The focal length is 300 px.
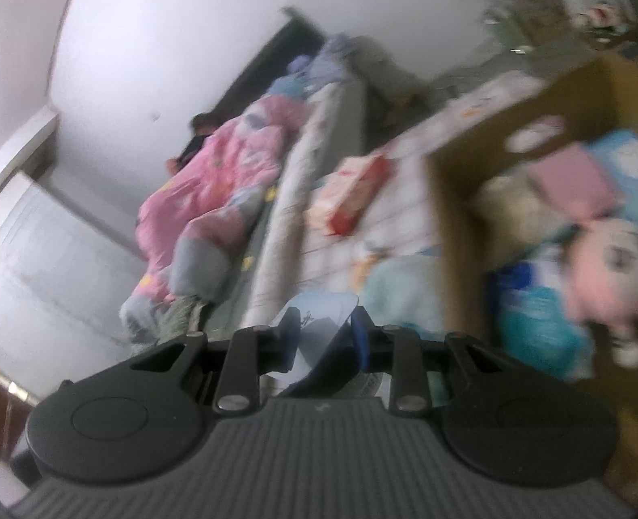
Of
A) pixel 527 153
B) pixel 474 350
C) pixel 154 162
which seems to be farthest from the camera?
pixel 154 162

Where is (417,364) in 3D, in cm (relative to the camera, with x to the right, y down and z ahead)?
(2.5, 2.7, 7.2)

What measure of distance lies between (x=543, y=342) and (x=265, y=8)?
6.775 ft

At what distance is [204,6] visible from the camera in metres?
1.355

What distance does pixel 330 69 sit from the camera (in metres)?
1.309

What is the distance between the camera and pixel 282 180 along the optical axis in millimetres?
970

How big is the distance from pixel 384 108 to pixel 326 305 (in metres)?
2.014

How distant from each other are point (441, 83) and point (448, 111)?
4.234 ft

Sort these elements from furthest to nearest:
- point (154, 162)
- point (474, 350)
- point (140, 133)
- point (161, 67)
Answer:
point (154, 162) > point (140, 133) > point (161, 67) > point (474, 350)

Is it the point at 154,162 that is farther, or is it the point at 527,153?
the point at 154,162

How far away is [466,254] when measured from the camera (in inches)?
10.76

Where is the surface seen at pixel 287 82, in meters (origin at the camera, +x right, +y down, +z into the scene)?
(-0.186, -1.019, 1.527)

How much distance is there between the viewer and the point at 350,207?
1.871 ft

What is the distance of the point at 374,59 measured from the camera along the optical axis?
157.3 cm

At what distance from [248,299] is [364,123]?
1.094 meters

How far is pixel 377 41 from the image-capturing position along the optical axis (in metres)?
1.467

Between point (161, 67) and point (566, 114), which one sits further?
point (161, 67)

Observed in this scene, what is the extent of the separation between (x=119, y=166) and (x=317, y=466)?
11.944 ft

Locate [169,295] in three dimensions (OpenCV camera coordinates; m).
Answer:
(-0.605, 0.150, 1.116)

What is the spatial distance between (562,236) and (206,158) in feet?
4.559

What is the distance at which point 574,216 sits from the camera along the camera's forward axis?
0.221 meters

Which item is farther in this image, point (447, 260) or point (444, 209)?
point (444, 209)

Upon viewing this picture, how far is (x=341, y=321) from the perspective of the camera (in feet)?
0.411
